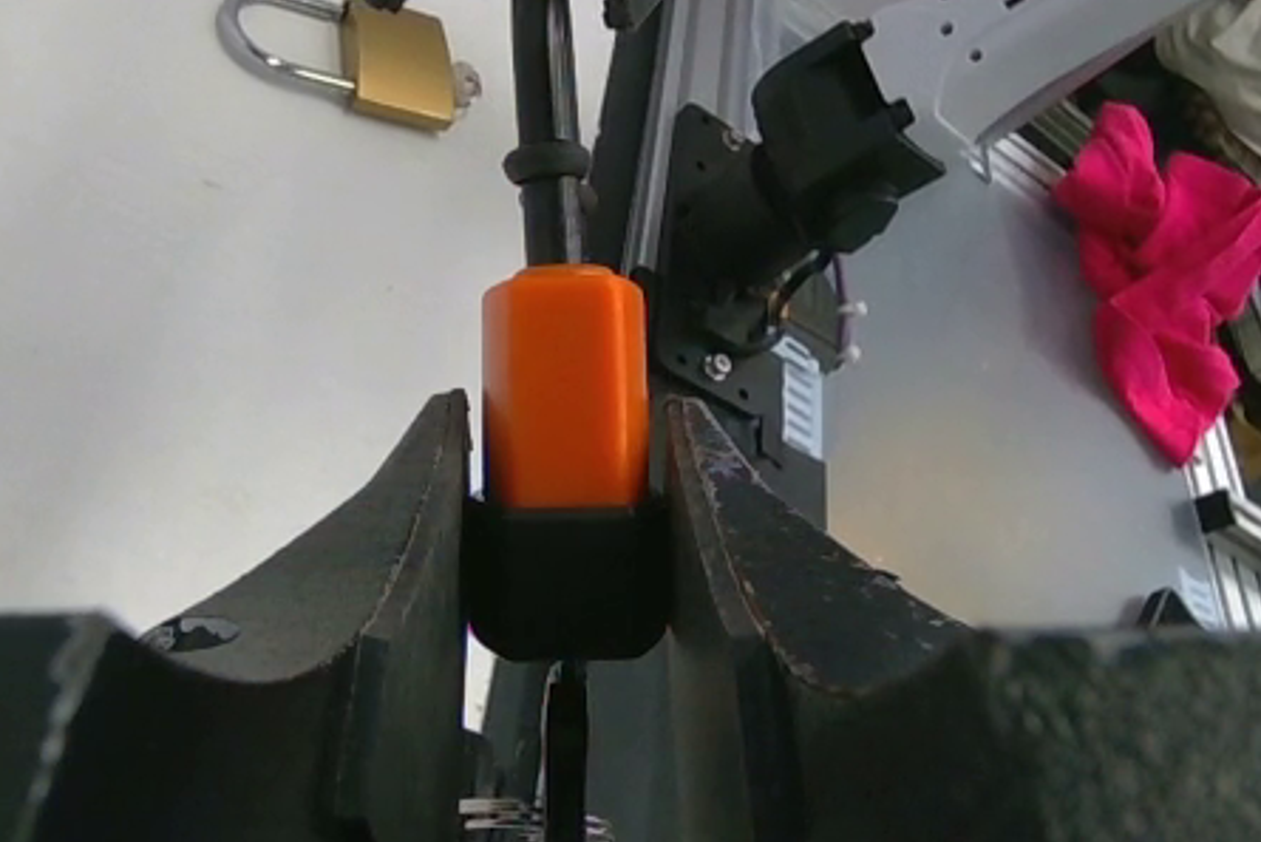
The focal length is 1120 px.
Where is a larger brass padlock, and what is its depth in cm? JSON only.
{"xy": [400, 77], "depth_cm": 52.3}
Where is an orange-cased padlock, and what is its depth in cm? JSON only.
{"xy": [565, 395], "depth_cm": 12.2}
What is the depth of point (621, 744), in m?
0.43
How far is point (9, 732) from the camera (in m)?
0.03
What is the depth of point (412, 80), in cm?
52.7
